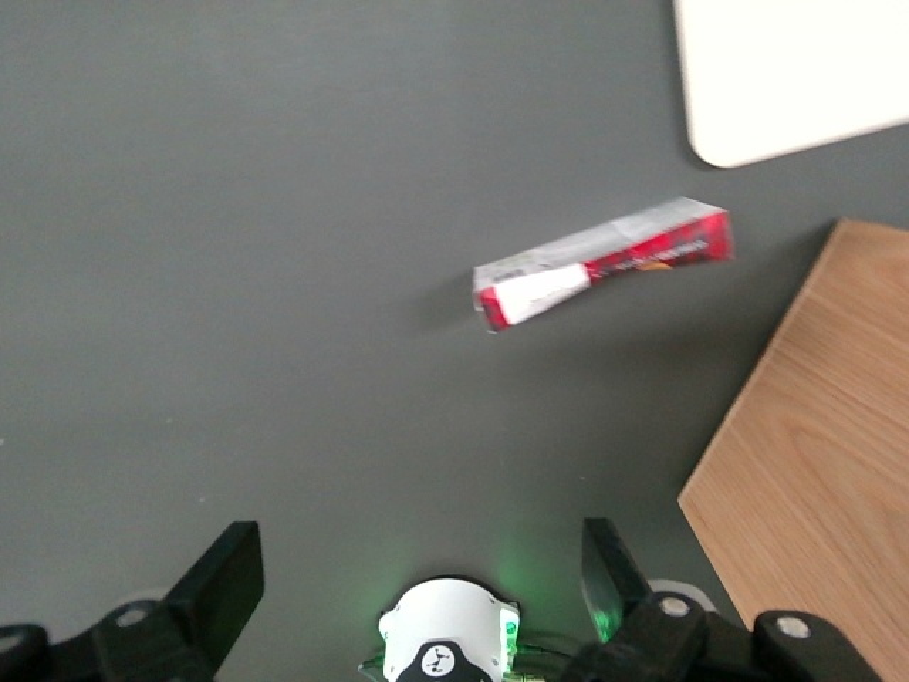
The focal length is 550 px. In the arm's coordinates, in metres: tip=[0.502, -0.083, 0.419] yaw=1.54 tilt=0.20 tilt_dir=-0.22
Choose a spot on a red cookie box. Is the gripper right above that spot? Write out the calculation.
Red cookie box: at (604, 263)
Going straight down, the gripper lands at: (459, 253)
Gap right in the picture ≈ 0.121 m
Gap up in the picture ≈ 0.012 m
Picture right, in the arm's axes = (cos(yaw), sin(yaw)) = (cos(1.54), sin(1.54)) = (0.031, 1.000)
Picture up, in the arm's axes = (-sin(yaw), cos(yaw)) = (-1.000, 0.031)
Move = gap right · picture right + gap up · picture up = 0.121 · (0.031, 1.000) + 0.012 · (-1.000, 0.031) = (-0.008, 0.121) m
New position = tip + move = (0.502, -0.083) + (-0.008, 0.121) = (0.494, 0.038) m
Length of the move = √((-0.008)² + 0.121²) = 0.121 m
Lined up (within 0.02 m)? 0.121 ≥ 0.02, so no
